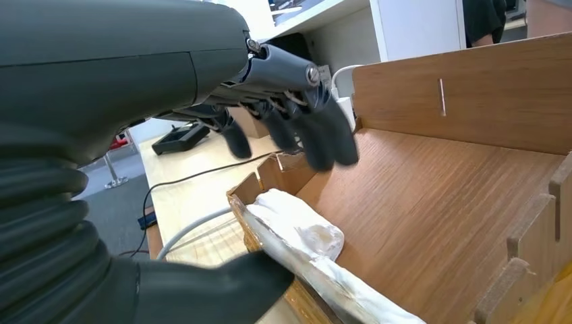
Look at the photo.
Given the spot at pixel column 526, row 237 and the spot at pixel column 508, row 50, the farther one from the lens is the spot at pixel column 508, row 50.
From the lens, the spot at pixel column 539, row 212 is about 0.10 metres away.
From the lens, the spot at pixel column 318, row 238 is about 0.20 metres away.
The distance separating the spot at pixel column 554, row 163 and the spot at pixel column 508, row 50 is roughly 0.07 metres.
